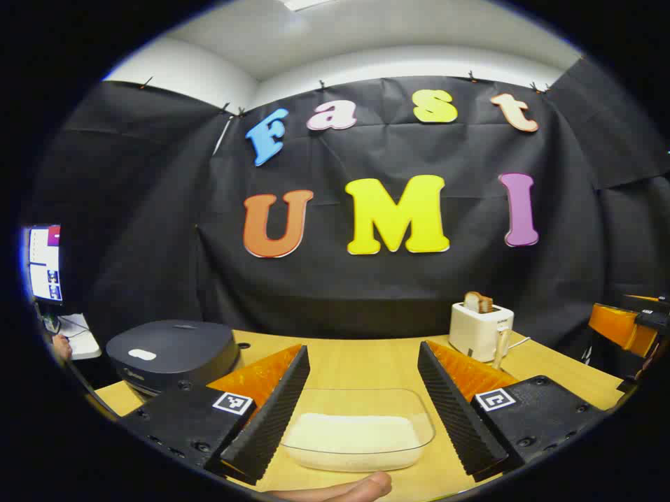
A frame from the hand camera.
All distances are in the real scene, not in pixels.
Query: So how far is the spot at (250, 320) from the spot at (523, 132)?
Result: My estimate is 1.386 m.
Query: What's the depth of the spot at (250, 320) in this frame?
Result: About 0.830 m from the camera.
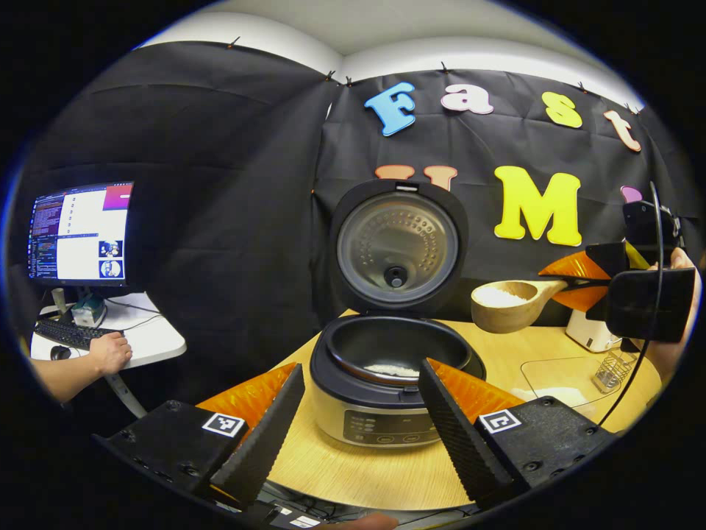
Query: So how far is the spot at (369, 326) from the spot at (256, 254)?
Result: My estimate is 0.646 m.
Query: What's the depth of the spot at (254, 393) in this frame?
Result: About 0.095 m from the camera.
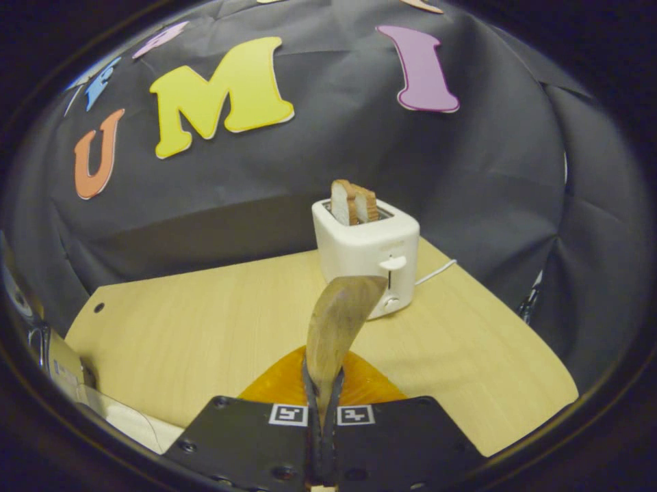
Query: So how far is the spot at (226, 348) from the spot at (295, 229)?
Result: My estimate is 0.345 m.
Query: What's the depth of the spot at (226, 348) in this frame?
Result: About 0.294 m from the camera.
